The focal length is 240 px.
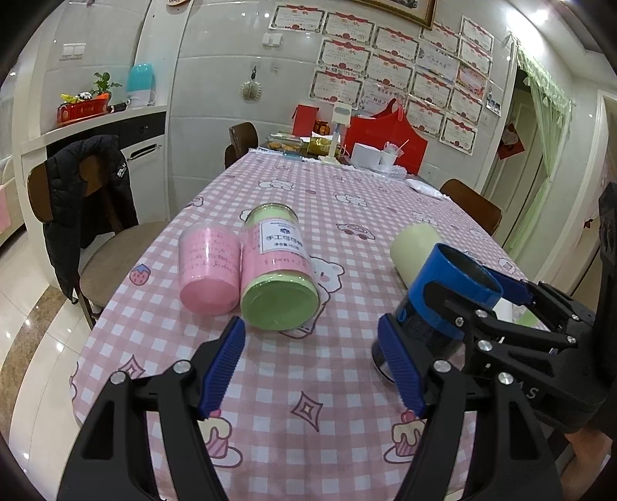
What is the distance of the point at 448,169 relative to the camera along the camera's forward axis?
129.1cm

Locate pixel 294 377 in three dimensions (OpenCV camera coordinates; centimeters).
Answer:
(-1.3, 9.6, 17.4)

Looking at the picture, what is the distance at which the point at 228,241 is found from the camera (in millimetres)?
214

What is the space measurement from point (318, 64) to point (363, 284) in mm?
1258

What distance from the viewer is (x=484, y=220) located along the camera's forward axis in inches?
31.62

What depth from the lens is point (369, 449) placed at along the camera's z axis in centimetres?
13.1

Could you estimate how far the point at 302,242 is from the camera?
0.759 ft

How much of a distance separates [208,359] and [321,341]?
0.15 meters

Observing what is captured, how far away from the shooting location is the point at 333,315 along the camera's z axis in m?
0.24

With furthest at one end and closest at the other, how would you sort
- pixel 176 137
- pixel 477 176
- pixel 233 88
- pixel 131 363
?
1. pixel 477 176
2. pixel 176 137
3. pixel 233 88
4. pixel 131 363

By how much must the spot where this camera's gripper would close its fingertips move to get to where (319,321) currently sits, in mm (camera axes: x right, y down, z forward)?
(9, 28, 101)

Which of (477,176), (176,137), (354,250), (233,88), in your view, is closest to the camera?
(354,250)

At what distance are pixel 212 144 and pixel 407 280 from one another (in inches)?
53.30

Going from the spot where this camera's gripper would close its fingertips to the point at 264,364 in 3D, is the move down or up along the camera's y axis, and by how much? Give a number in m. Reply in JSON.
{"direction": "down", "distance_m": 0.052}

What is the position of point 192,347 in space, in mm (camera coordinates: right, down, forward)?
(-99, 75, 173)

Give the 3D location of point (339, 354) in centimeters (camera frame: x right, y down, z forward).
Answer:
(2.7, 8.8, 20.2)

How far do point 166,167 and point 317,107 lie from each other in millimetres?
1004

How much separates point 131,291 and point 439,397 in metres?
0.27

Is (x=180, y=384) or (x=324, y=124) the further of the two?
(x=324, y=124)

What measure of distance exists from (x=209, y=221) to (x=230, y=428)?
0.952ft

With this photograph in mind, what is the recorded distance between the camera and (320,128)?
3.537 feet

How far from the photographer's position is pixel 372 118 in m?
0.97

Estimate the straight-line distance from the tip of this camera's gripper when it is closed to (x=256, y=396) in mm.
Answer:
83

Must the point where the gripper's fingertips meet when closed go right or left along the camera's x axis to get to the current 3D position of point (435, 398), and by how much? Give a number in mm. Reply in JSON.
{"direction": "right", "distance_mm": 41}

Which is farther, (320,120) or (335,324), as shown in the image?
(320,120)

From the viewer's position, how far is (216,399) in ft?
0.23

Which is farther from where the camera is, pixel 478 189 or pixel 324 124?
pixel 478 189
